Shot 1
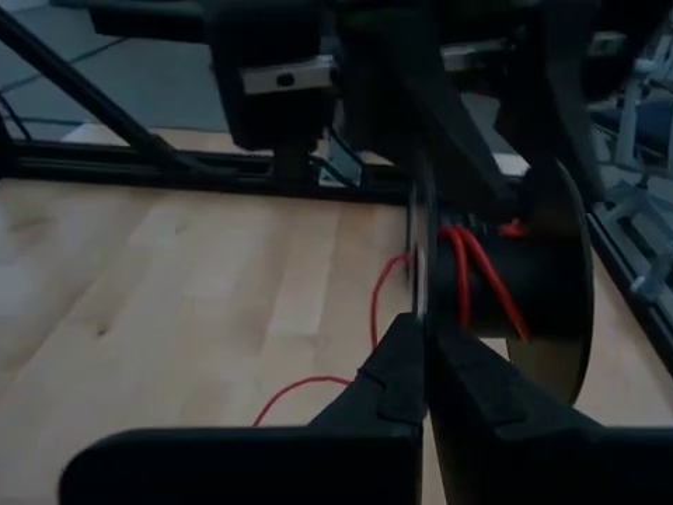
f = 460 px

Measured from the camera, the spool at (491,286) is 121 millimetres away.
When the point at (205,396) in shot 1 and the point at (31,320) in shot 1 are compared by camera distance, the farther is the point at (31,320) in shot 1.
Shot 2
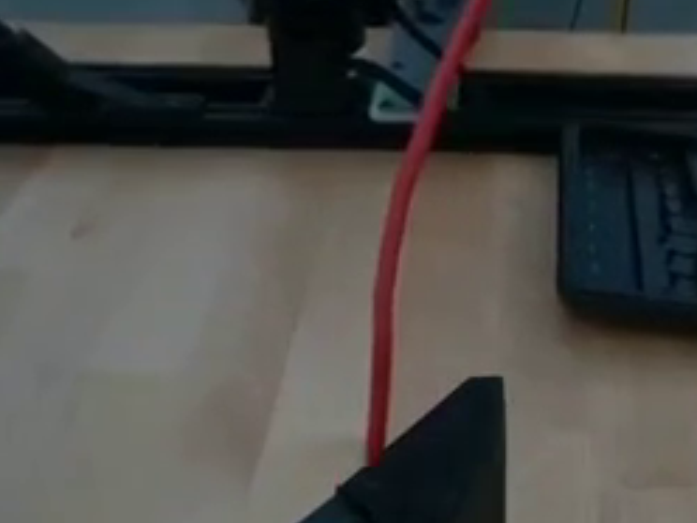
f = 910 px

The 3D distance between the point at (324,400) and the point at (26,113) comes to 294 millimetres.
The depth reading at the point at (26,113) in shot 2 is 573 millimetres.
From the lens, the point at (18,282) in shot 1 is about 441 millimetres away.
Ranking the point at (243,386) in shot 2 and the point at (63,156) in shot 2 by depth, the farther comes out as the point at (63,156) in shot 2.
